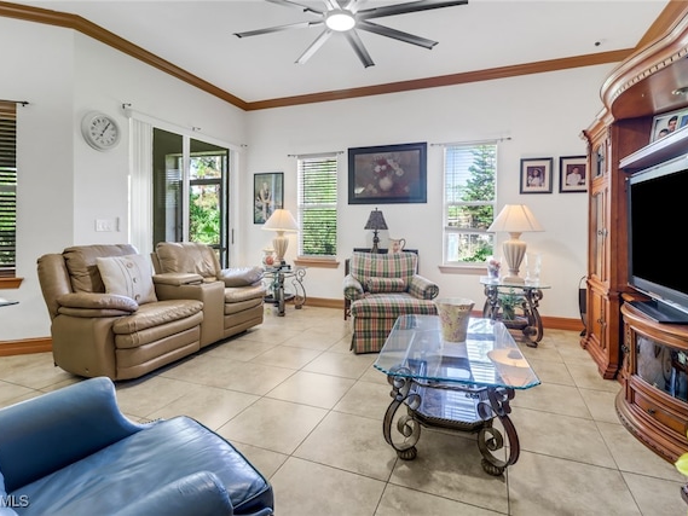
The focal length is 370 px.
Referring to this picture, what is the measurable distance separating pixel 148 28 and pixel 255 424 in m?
3.76

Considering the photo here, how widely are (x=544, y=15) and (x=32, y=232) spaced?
5.03 m

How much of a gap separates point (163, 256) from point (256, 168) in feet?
8.16

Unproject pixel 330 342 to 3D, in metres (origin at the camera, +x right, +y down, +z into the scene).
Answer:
(-0.14, 0.85, 3.73)

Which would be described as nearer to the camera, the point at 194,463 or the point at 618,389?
the point at 194,463

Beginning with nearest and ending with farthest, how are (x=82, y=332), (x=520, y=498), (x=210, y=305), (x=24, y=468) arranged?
(x=24, y=468) → (x=520, y=498) → (x=82, y=332) → (x=210, y=305)

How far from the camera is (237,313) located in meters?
3.81

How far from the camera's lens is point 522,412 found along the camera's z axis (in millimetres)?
2342

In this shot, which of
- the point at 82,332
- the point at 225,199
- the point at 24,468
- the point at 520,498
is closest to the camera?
the point at 24,468

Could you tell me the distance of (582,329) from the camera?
168 inches

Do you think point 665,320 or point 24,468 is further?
point 665,320

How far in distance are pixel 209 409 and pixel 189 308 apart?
3.62 ft

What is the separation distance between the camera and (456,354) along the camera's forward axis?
212 centimetres

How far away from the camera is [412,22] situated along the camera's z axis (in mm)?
3448

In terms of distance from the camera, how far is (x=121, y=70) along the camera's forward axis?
380 centimetres

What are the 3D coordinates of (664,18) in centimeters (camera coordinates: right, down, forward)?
(281, -210, 337)

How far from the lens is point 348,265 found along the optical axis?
15.5ft

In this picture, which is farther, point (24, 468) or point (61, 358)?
point (61, 358)

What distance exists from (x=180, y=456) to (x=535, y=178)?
14.8ft

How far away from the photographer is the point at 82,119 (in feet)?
11.4

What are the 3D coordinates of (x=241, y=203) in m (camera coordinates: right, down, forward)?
(-1.60, -0.84, 5.71)

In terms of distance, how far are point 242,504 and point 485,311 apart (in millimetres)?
3566

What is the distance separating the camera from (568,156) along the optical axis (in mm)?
4263
